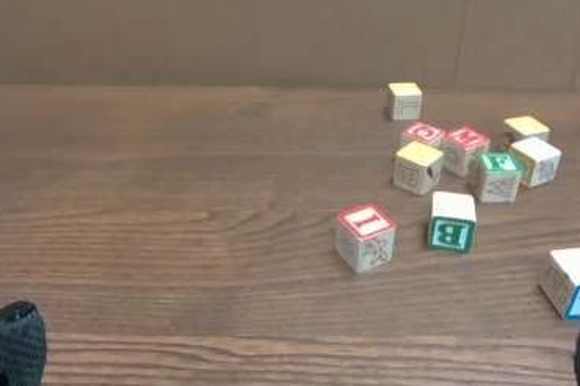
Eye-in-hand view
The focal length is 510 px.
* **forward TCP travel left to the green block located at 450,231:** 0.225 meters
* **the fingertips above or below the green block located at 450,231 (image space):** below
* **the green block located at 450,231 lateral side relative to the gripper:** right
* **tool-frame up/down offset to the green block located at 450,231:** down by 0.135 meters
